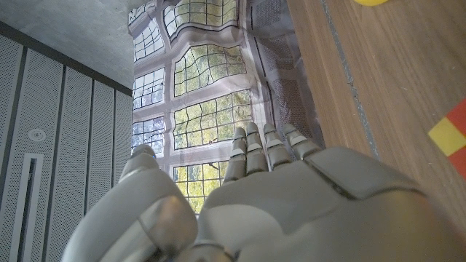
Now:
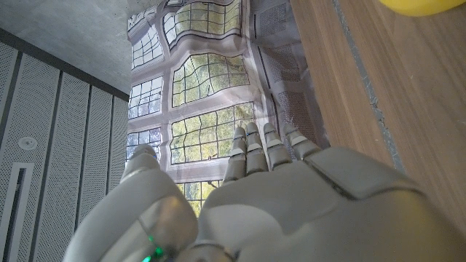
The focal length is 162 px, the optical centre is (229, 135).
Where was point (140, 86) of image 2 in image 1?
[142, 78]
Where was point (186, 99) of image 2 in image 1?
[187, 88]
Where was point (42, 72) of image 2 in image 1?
[47, 67]
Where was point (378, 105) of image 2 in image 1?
[354, 84]
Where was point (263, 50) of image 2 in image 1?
[260, 41]
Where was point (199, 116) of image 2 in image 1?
[199, 104]
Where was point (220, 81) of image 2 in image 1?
[219, 71]
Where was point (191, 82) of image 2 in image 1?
[192, 72]
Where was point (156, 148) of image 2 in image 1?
[159, 135]
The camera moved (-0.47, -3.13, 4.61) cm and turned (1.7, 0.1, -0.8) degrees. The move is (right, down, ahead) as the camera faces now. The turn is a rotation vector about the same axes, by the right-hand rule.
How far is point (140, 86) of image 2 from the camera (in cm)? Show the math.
In image 1: (142, 78)
Lens distortion: small, but non-square pixels can throw off triangulation
Depth by eye ≈ 79.6 cm
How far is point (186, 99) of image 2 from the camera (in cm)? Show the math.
In image 1: (187, 88)
Lens distortion: small
Without the rotation = (187, 88) rotated by (-1.7, -0.1, 0.8) degrees = (188, 93)
Parallax in y = 93 - 99 = -6 px, too small to triangulate
Depth by eye ≈ 65.2 cm
